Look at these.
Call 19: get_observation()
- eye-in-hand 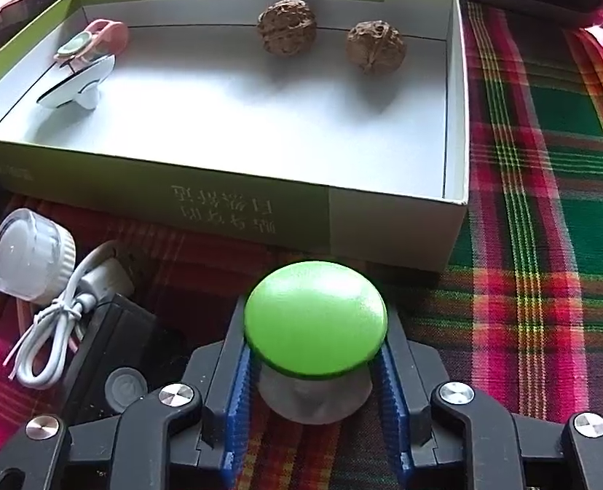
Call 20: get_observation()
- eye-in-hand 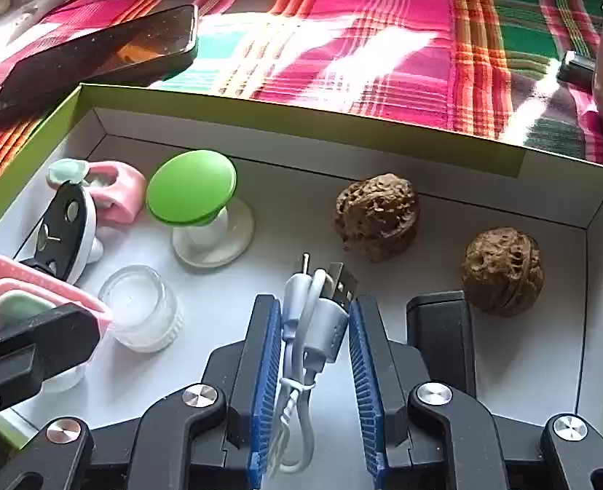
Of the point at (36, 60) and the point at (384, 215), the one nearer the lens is the point at (384, 215).
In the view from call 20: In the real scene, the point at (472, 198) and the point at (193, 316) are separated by 11.2 cm, point to point.
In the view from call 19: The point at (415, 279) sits 14.0 cm from the camera.
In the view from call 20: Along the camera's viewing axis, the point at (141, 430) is 7.2 cm out.
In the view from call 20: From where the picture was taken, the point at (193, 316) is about 15.8 cm away.
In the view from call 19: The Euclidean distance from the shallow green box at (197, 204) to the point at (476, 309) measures 9.3 cm.
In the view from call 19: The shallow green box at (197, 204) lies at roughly 13.8 cm from the camera.
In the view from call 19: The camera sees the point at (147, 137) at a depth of 18.7 cm.
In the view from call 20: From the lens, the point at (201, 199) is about 14.7 cm away.
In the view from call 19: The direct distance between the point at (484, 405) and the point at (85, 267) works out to 11.2 cm.
